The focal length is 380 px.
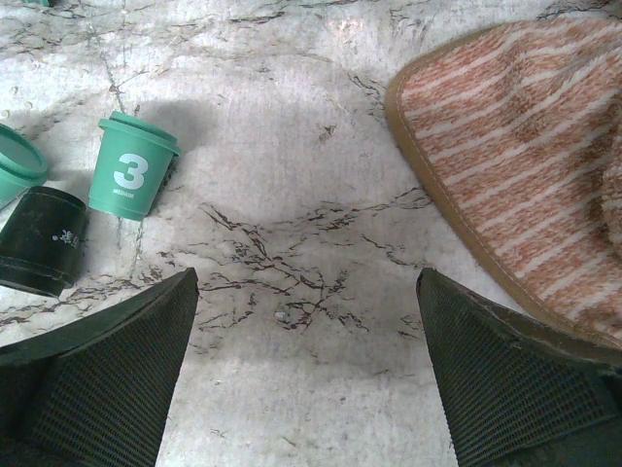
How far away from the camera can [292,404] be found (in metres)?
0.17

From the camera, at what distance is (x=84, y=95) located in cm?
20.2

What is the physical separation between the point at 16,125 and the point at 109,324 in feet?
0.56

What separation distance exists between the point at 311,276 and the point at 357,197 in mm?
45

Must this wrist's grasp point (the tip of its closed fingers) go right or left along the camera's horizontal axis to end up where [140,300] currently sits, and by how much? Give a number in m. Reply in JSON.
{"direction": "left", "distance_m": 0.043}

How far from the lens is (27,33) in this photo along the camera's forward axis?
0.21 metres

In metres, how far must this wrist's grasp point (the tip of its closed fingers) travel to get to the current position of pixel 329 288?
0.03

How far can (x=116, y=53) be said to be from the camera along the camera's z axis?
20.8 centimetres

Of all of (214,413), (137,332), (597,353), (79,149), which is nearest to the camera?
(597,353)

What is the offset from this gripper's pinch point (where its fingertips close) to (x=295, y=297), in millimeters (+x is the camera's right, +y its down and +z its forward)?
(-2, 11, 29)

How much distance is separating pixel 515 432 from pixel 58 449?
0.09 meters

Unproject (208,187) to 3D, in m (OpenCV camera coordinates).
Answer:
(-0.052, -0.024, 0.190)

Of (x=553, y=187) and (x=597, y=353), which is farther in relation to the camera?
(x=553, y=187)

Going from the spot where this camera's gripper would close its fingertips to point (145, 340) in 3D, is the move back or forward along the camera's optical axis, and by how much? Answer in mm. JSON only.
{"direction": "back", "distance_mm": 47}

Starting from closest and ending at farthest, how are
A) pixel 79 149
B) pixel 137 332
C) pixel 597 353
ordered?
pixel 597 353, pixel 137 332, pixel 79 149

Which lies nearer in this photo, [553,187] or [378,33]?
[553,187]

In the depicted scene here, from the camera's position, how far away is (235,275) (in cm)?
18.0

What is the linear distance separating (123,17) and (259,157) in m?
0.12

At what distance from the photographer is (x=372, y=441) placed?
0.537 ft

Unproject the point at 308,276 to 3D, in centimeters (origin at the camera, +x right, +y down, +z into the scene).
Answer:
(-0.2, 1.9, 18.0)

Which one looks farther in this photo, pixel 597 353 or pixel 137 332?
pixel 137 332

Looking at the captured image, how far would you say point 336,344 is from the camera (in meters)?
0.17

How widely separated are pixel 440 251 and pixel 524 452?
11.2 centimetres

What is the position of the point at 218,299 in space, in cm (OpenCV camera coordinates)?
(-4.4, 2.9, 17.8)

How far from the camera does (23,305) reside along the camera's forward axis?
17.8cm

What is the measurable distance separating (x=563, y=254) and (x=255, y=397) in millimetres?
154

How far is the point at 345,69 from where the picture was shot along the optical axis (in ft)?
0.67
